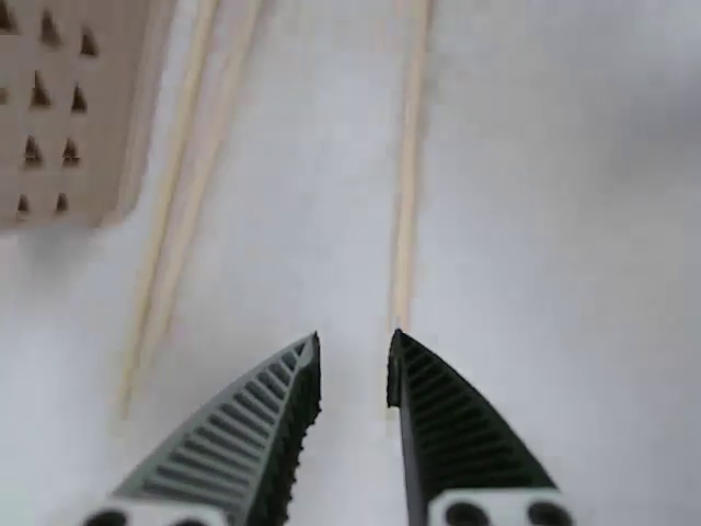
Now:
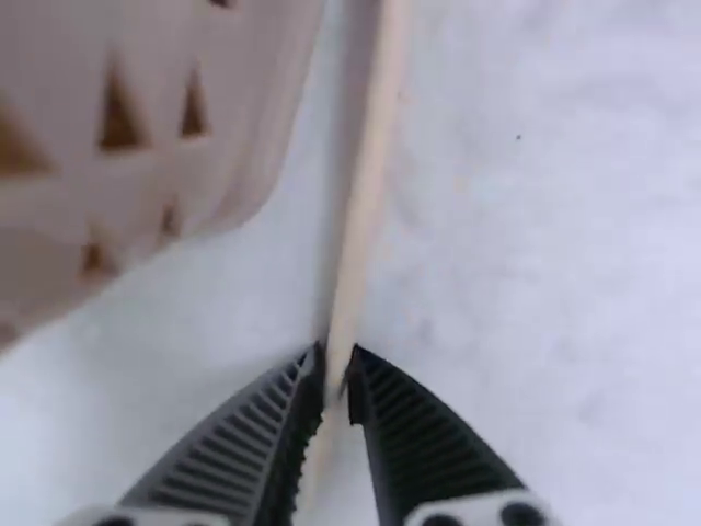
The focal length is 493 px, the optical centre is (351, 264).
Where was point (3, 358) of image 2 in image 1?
out of view
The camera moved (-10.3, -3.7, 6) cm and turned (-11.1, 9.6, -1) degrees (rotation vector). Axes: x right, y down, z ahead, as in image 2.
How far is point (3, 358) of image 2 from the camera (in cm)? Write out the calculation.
Same point in image 1: out of view, so can't triangulate
Depth ≈ 13.1 cm
